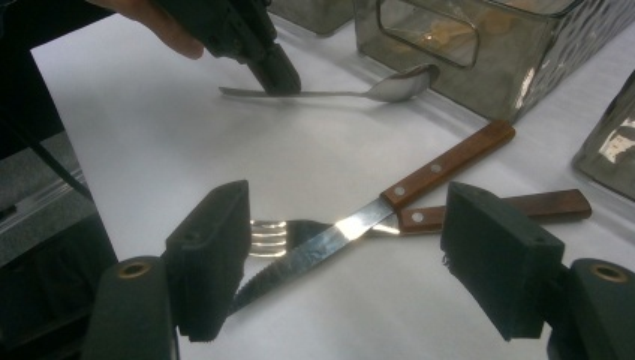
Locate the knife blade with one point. (330,243)
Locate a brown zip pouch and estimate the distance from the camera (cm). no brown zip pouch in this image
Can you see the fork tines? yes
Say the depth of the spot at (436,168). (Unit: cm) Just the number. 19.4
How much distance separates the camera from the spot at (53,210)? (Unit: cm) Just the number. 107.8
